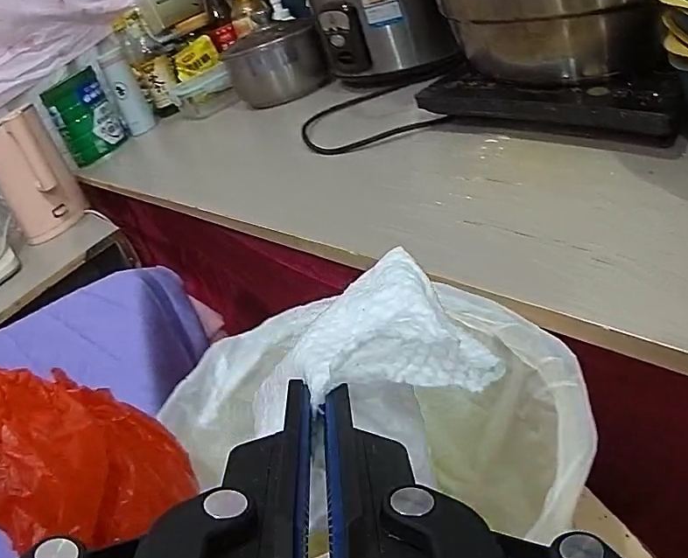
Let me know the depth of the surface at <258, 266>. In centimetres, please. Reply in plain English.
The depth of the surface at <258, 266> is 77.7 centimetres.
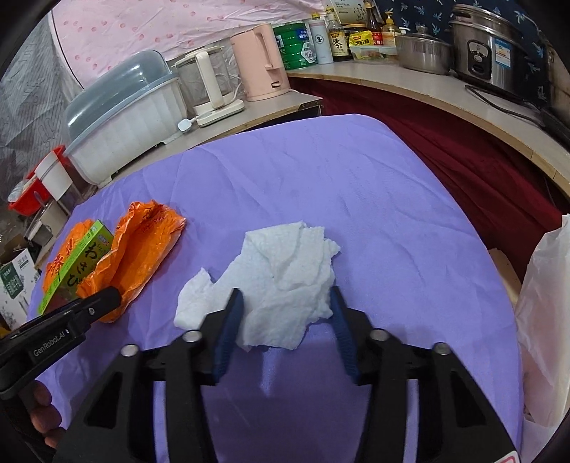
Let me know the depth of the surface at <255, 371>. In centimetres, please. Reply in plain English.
The depth of the surface at <255, 371> is 10.5 centimetres.
